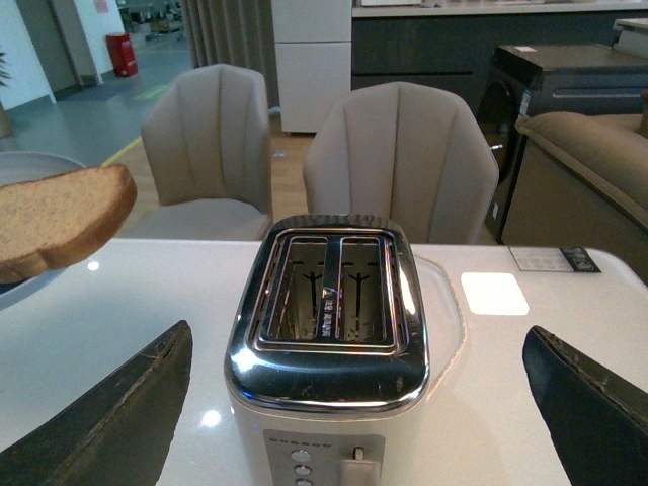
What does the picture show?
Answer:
A shiny-topped two-slot toaster stands on a white table between dark gripper fingers, with a slice of bread at the left and beige chairs behind.
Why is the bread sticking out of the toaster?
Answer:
It isn't; the toaster slots look empty.
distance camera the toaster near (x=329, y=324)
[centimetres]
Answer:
Around 32.1 cm
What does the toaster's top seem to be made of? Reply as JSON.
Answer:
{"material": "polished metal"}
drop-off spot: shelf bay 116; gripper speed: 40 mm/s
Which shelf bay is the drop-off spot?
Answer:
Shelf bay 116
